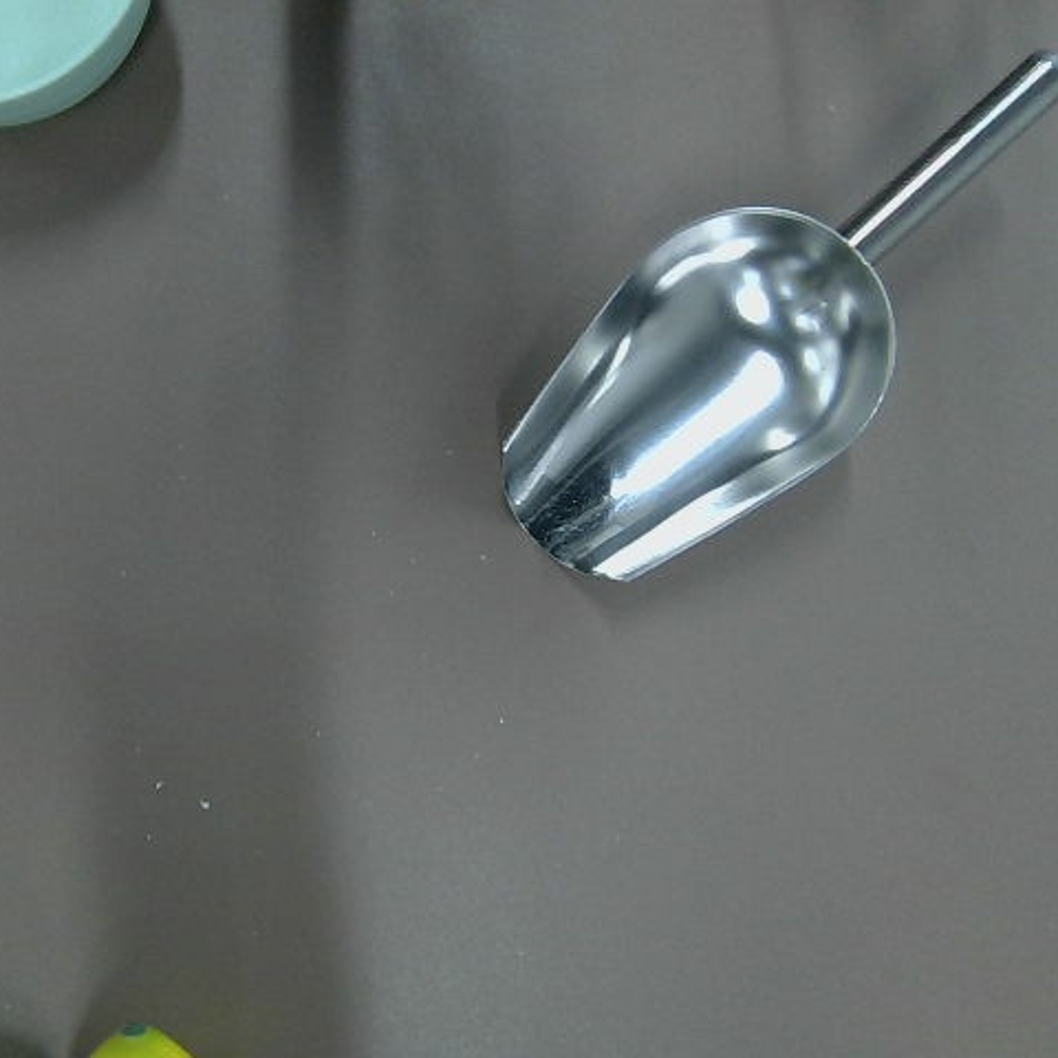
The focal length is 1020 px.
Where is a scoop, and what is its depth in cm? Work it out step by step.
Location: (699, 395)
Edge pixels: (732, 210), (878, 406)
Span in pixels = sqrt((878 - 732)^2 + (406 - 210)^2) = 244 px
True span: about 8.6 cm
Distance from the camera = focal length * true span / span in pixels = 1020 * 8.6 / 244 = 36.0 cm
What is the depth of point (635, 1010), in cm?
38.0
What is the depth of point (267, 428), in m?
0.399
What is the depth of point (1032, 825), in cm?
37.9
